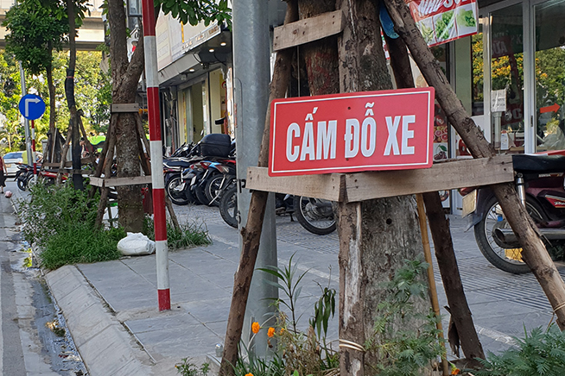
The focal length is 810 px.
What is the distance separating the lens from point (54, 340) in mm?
6666

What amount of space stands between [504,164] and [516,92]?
342 inches

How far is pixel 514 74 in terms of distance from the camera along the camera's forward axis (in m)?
11.8

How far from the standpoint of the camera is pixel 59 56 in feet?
158

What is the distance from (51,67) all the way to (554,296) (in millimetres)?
19740

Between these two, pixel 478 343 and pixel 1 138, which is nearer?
pixel 478 343

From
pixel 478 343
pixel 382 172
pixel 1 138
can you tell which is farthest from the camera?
pixel 1 138

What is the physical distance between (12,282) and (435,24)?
21.7 feet

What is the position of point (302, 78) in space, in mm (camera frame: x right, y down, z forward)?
(98, -546, 4059)

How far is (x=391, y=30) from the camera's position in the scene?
3.68 meters

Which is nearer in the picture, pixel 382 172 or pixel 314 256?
pixel 382 172

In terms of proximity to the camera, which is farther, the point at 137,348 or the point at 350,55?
the point at 137,348

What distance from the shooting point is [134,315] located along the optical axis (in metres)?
6.46

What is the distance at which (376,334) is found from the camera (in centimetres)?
333

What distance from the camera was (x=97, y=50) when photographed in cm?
4425

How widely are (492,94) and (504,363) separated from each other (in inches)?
362

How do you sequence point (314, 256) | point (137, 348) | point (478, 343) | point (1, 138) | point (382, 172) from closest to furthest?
point (382, 172) < point (478, 343) < point (137, 348) < point (314, 256) < point (1, 138)

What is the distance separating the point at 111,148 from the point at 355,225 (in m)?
7.48

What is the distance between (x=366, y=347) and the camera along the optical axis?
3.21m

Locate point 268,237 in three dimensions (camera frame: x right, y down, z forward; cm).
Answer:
(-8, 27, 432)

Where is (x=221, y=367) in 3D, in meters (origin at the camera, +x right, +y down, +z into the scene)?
(-0.29, 0.86, 3.82)

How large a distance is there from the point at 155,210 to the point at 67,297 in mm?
1952

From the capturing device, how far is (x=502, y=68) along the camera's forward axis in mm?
12038
